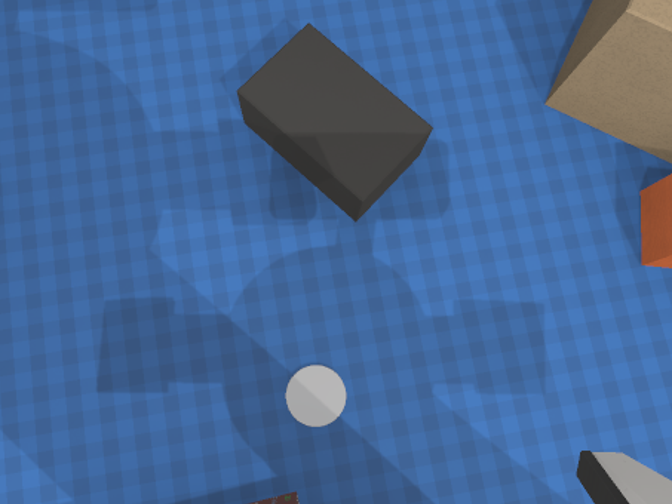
Tell me the distance from the viewpoint to the coin at 316,396. I need it in mm. Tell me briefly.
=> Measured from the camera, the coin at 316,396 is 215 mm away.
Is the box at 333,120 less than 270 mm out from the lens?
=> Yes.
What's the distance to the spot at pixel 157,43 from the camera position, in mm? Tell me briefly.
=> The camera is separated from the spot at pixel 157,43 by 248 mm.
